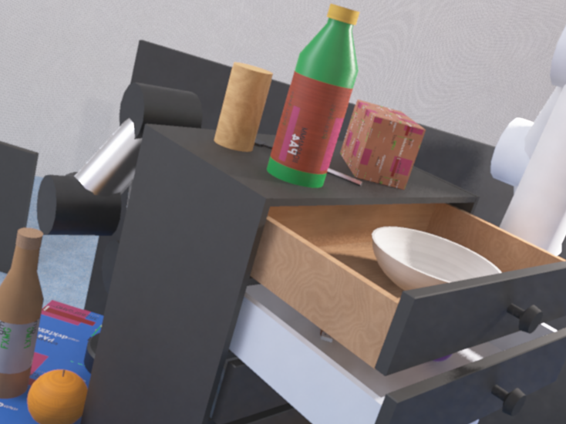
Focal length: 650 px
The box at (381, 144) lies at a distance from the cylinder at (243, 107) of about one hundred sixty-six millimetres.
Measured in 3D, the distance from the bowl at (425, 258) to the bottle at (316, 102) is two hundred forty-three millimetres.
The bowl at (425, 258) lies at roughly seven hundred fifty-eight millimetres from the camera.
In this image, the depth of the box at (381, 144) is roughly seven hundred fifty-two millimetres.
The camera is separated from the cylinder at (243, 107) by seven hundred eleven millimetres.
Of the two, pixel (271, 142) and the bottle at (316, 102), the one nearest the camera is the bottle at (316, 102).
